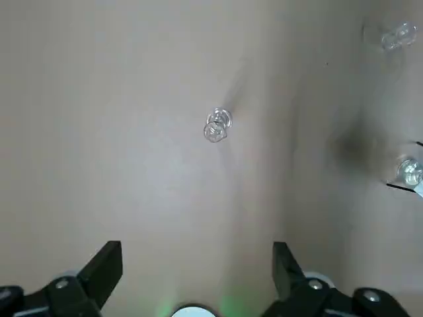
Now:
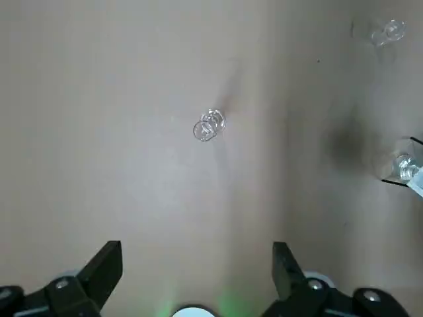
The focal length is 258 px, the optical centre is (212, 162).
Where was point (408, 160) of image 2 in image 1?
[414, 165]
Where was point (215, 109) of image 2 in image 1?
[222, 109]
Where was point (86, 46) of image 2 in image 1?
[92, 41]
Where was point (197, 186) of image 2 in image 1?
[201, 186]
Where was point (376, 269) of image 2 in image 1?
[377, 273]
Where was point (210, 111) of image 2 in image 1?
[217, 111]
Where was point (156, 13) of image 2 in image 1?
[165, 10]
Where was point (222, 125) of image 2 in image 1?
[228, 125]
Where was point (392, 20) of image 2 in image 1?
[405, 24]
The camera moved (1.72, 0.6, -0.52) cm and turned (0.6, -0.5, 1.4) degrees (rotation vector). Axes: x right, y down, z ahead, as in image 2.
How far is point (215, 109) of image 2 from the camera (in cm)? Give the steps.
Same point in image 1: (222, 109)
Lens distortion: small
With the camera's turn undone = (222, 109) rotated by (-0.6, 0.5, -1.4) degrees = (223, 112)
Disparity in x = 223 - 215 = 8 px, too small to triangulate
Depth ≈ 59.4 cm
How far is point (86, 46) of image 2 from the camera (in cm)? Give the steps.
Same point in image 1: (92, 41)
Lens distortion: small
With the camera's turn undone = (92, 41) rotated by (-0.6, 0.5, -1.4) degrees = (92, 48)
Disparity in x = 92 - 86 = 6 px, too small to triangulate
Depth ≈ 57.5 cm
